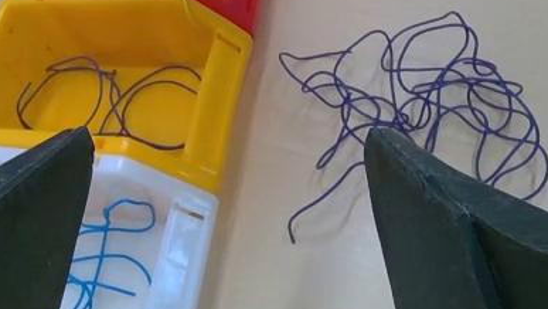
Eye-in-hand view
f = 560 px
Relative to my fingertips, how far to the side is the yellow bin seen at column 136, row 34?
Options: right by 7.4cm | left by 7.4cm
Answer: left by 7.4cm
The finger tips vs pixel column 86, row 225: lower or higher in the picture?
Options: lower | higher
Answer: higher
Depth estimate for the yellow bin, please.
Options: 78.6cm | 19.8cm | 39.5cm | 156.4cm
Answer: 39.5cm
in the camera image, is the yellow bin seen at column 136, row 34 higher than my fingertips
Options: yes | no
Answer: yes
